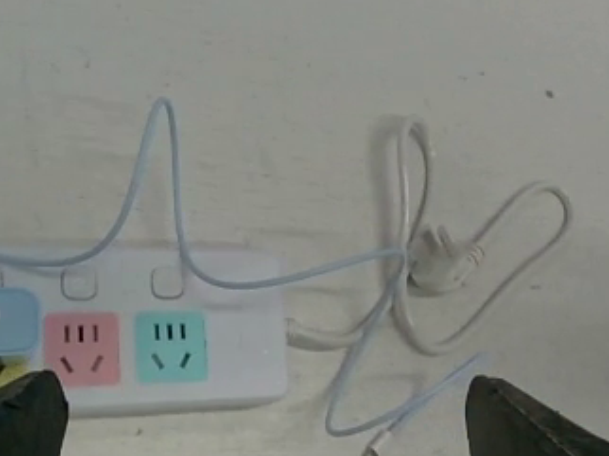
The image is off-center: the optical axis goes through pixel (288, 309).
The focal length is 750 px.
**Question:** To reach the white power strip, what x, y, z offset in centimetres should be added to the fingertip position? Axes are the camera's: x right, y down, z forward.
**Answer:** (-2.9, 0.1, 21.6)

